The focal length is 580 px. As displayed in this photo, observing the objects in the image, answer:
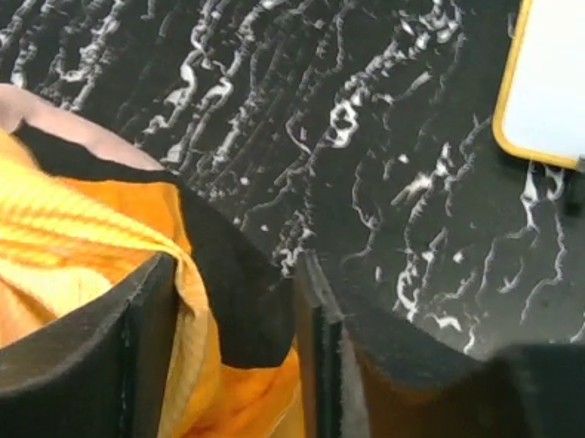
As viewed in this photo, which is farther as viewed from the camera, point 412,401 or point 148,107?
point 148,107

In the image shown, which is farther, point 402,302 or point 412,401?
point 402,302

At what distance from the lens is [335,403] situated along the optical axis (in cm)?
9.6

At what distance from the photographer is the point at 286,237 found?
18.71 inches

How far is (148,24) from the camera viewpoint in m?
0.603

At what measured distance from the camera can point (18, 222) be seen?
0.501 ft

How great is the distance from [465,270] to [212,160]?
237mm

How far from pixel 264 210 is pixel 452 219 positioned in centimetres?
15.1

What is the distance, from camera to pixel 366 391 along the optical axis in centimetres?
7.6

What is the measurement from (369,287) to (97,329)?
1.189 feet

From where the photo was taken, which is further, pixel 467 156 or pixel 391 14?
pixel 391 14

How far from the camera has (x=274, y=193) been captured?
0.492 meters

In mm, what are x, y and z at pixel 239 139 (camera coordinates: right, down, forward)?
(-48, -71, 521)

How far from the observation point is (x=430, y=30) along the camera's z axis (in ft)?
1.634

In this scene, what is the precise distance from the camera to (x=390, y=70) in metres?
0.497

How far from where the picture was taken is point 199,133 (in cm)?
53.6

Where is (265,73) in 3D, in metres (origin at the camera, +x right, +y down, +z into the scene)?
(-0.025, -0.135, 0.535)

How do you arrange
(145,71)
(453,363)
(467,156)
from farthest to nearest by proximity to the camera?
(145,71) → (467,156) → (453,363)

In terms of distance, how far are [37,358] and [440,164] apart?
41.0 centimetres

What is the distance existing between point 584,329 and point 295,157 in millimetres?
250

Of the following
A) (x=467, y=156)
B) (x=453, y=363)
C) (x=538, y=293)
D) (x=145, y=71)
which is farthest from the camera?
(x=145, y=71)

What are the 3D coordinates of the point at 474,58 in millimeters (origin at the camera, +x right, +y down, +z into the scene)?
(149, -132, 476)
